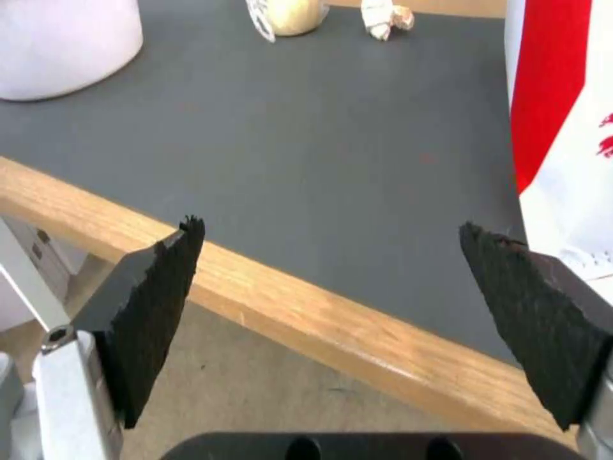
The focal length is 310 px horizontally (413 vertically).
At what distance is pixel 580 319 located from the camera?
0.242 feet

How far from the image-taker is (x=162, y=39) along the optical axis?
17.69 inches

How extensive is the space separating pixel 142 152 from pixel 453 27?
0.403 m

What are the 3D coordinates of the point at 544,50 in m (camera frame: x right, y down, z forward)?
(0.130, -0.074, 0.168)

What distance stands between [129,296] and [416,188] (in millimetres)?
218

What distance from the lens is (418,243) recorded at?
21.4 cm

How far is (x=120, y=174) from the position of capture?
0.278m

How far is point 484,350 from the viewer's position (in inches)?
6.62

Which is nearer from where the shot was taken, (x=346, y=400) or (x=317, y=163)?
(x=317, y=163)

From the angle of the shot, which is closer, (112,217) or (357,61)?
(112,217)

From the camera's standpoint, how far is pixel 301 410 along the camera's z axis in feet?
2.530

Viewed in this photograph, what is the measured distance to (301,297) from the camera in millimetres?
200

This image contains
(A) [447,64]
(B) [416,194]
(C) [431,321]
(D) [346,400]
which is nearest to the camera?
(C) [431,321]

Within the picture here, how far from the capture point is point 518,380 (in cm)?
15.7

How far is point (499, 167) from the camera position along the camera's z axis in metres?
0.258

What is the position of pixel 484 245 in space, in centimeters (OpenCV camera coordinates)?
(6.2, 0.4, 10.7)

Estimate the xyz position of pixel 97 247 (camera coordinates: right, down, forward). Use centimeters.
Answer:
(-16.7, 1.1, 24.5)

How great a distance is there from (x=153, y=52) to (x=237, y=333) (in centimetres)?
61.9

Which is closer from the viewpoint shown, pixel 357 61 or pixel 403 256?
pixel 403 256

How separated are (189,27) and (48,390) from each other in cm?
49.7

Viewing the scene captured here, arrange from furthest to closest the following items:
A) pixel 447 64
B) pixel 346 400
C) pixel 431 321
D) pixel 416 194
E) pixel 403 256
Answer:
pixel 346 400 → pixel 447 64 → pixel 416 194 → pixel 403 256 → pixel 431 321

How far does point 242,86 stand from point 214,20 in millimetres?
191

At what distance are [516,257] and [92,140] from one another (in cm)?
36.0
